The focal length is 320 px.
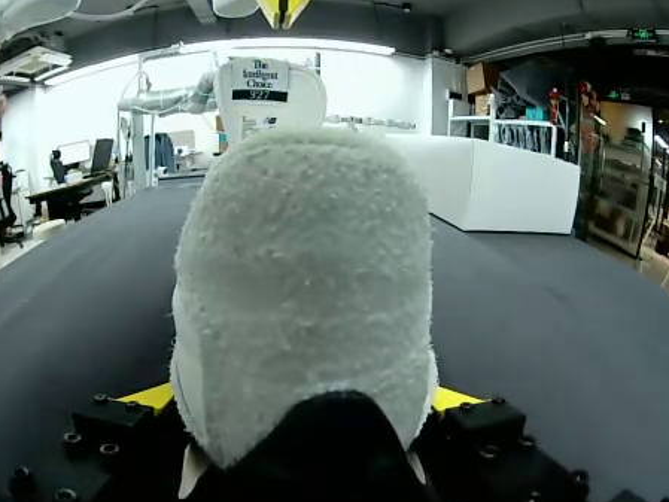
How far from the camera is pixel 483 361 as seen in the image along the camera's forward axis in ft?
0.56

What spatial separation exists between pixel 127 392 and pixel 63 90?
609.9 centimetres

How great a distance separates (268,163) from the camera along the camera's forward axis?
6.5 cm

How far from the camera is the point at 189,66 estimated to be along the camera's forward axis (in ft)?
12.43

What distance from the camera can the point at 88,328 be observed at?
0.17 metres

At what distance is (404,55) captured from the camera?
4.29 meters

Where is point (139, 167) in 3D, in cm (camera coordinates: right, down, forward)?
(-133.3, -60.6, 181.5)

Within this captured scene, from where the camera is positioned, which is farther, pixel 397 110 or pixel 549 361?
pixel 397 110

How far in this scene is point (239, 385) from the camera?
0.205 feet

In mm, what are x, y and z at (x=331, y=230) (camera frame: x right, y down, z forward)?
(-1, -4, 66)

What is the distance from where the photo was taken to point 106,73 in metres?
3.46

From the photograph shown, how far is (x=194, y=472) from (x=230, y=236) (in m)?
0.07

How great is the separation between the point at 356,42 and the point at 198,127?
2710 mm

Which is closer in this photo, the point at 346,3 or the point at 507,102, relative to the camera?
the point at 507,102

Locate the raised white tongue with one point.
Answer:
(271,88)

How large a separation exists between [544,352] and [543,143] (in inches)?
139.52

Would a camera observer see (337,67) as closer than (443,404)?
No

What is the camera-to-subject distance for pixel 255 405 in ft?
0.20
